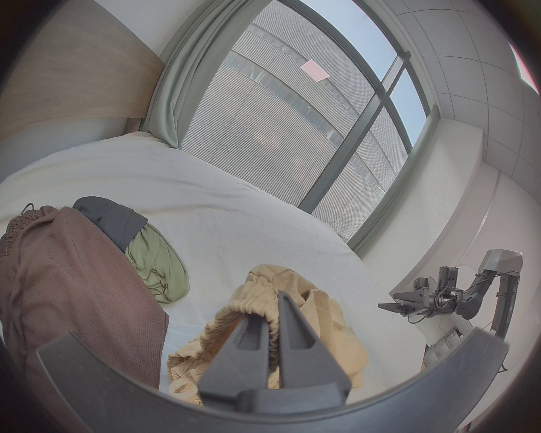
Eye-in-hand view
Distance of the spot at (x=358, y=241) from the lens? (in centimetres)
181cm

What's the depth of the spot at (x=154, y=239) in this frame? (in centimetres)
23cm

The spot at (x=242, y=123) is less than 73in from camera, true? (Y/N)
Y

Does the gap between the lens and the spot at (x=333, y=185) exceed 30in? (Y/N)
Y

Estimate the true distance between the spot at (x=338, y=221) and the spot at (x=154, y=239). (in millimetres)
1847mm

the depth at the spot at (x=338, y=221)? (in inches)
68in

